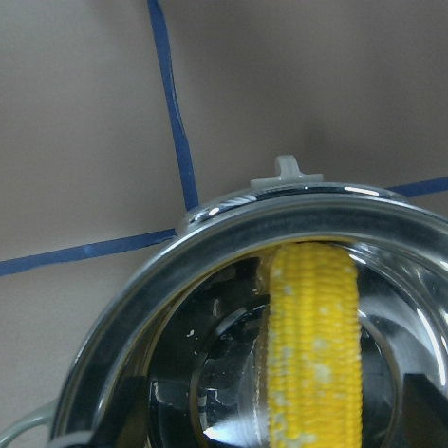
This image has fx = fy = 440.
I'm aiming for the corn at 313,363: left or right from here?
right

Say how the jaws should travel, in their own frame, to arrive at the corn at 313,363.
2.9 centimetres right; 2.2 centimetres down; 7.3 centimetres forward

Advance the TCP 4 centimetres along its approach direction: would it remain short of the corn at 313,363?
yes

